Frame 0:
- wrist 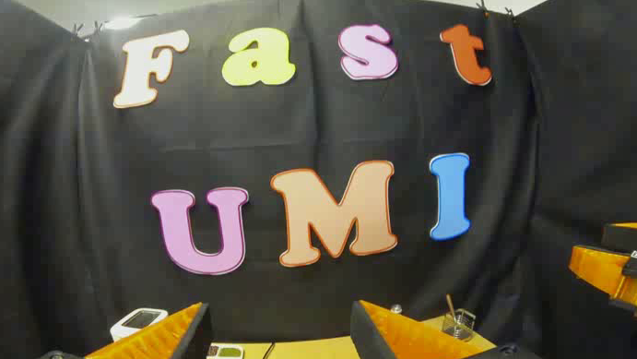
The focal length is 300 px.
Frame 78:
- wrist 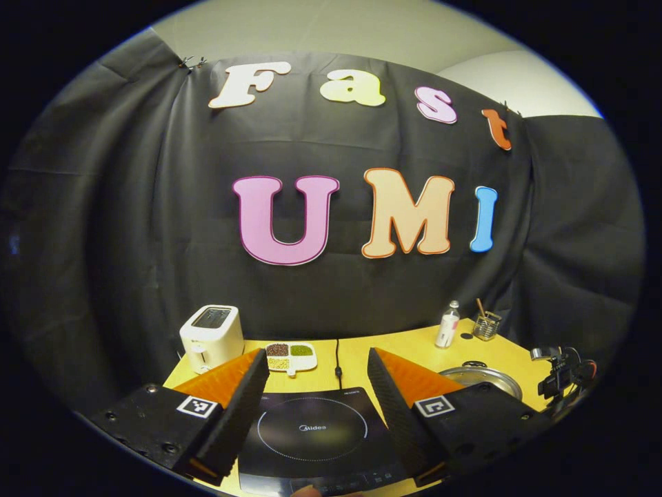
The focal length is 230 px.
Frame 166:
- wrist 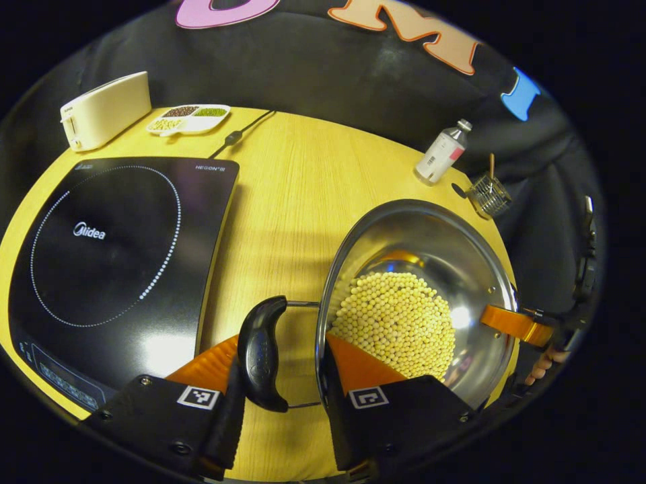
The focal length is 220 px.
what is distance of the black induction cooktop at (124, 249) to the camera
Somewhere near 0.118 m.

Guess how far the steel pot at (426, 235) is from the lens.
The depth is 0.205 m.

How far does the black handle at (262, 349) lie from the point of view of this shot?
It's roughly 0.091 m from the lens.

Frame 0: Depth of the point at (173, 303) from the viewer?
0.770 m.

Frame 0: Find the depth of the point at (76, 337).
About 0.591 m from the camera.

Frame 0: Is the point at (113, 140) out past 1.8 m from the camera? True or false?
False.

